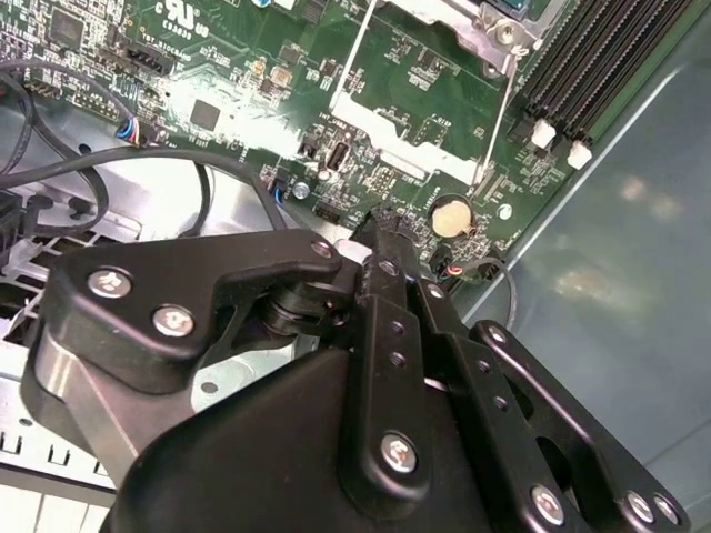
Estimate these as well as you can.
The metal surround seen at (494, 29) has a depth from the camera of 16.9 centimeters.
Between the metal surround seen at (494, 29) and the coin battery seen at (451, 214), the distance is 8.1 centimeters.
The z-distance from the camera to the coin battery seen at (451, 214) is 21.3 centimeters.
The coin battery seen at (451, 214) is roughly 2.0 centimeters across.
